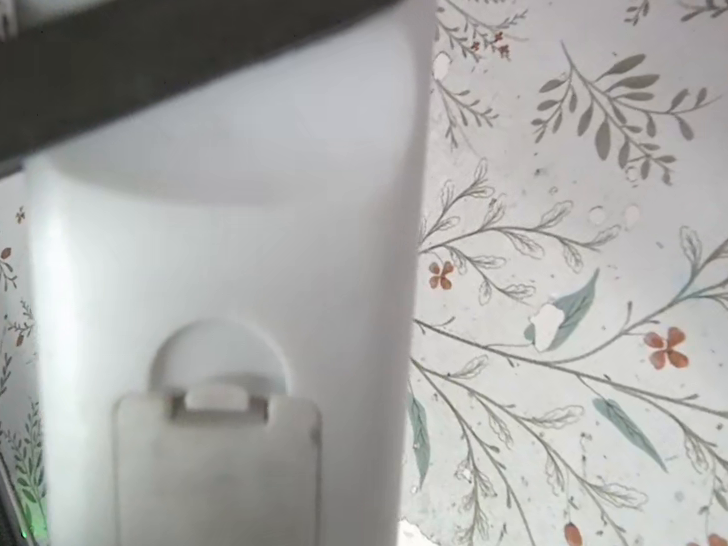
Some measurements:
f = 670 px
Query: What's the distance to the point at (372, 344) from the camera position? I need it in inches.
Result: 3.2 inches
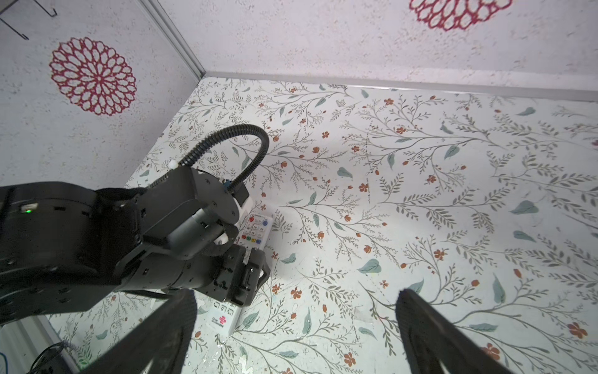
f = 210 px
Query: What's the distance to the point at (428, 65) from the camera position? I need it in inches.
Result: 17.3 inches
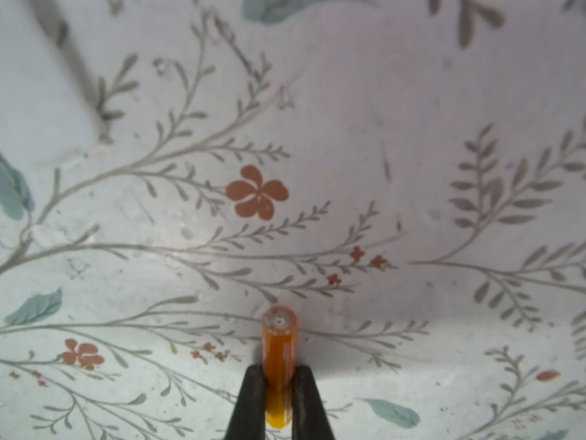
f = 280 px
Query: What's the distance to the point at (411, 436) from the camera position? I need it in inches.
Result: 4.4 inches
